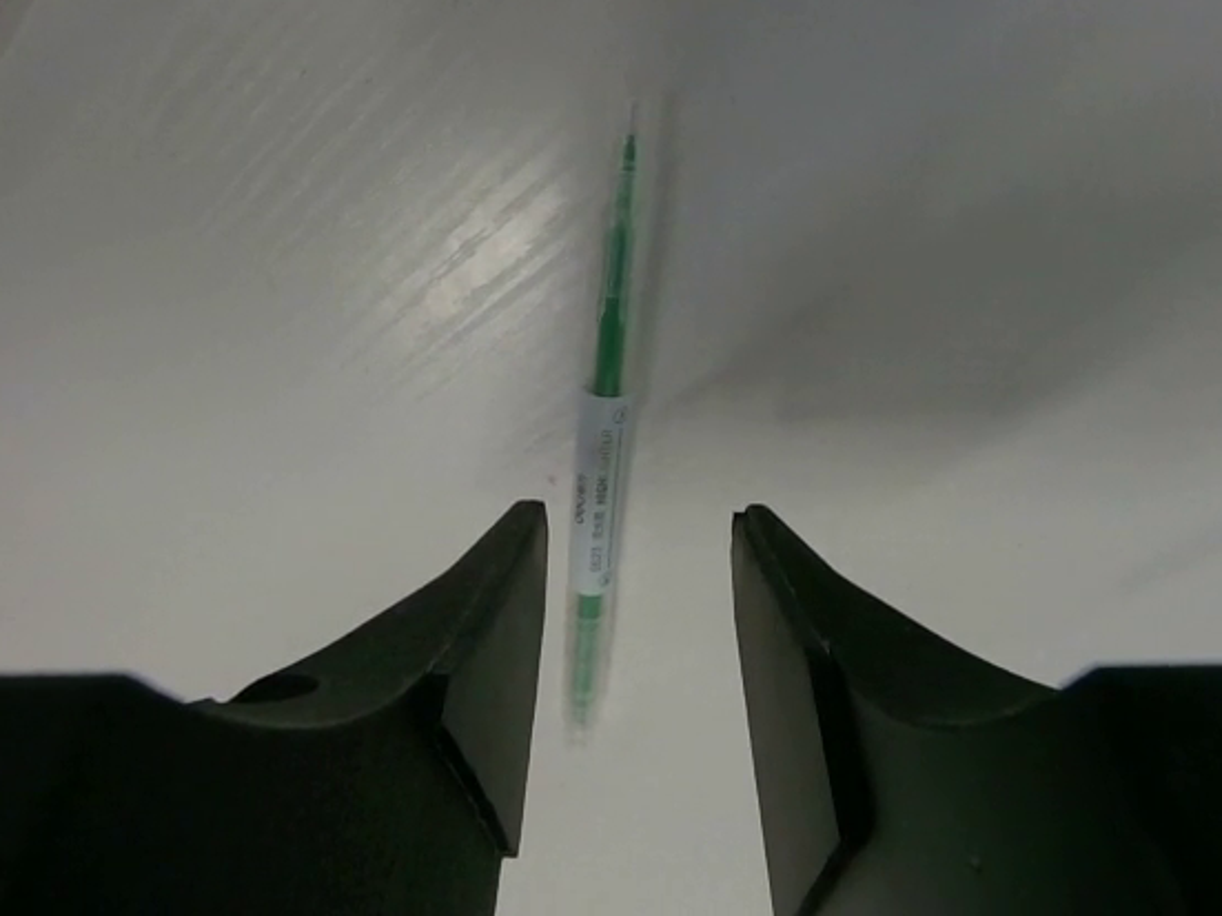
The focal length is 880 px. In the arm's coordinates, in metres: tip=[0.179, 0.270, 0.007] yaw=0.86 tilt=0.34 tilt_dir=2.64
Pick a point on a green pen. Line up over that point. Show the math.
Green pen: at (604, 422)
Spot straight below the gripper: (646, 442)
Error right in the picture ~ -0.007 m
Error up in the picture ~ 0.004 m
Picture right, in the arm's axes = (cos(yaw), sin(yaw)) = (cos(0.86), sin(0.86)) = (0.652, 0.758)
Picture up, in the arm's axes = (-sin(yaw), cos(yaw)) = (-0.758, 0.652)
Move = error right * picture right + error up * picture up = -0.007 * (0.652, 0.758) + 0.004 * (-0.758, 0.652) = (-0.008, -0.003) m
Goal = tip + move = (0.179, 0.270) + (-0.008, -0.003) = (0.171, 0.267) m
Length of the move = sqrt((-0.008)**2 + (-0.003)**2) = 0.009 m
Lined up to begin with (within 0.02 m)? 0.009 < 0.02, so yes
